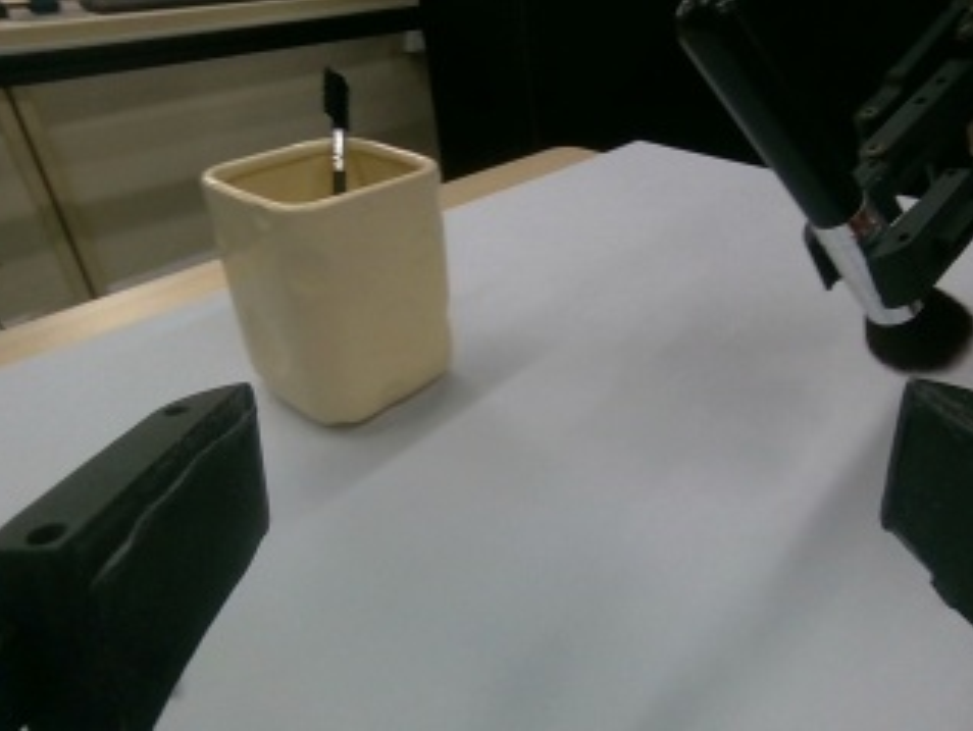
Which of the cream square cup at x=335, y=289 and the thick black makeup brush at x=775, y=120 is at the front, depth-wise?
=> the thick black makeup brush
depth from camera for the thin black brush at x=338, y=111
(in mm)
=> 313 mm
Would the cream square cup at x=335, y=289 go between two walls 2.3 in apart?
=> no
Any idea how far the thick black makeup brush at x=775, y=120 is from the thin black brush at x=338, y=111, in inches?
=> 8.5 in
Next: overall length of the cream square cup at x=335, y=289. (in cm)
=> 13.3 cm
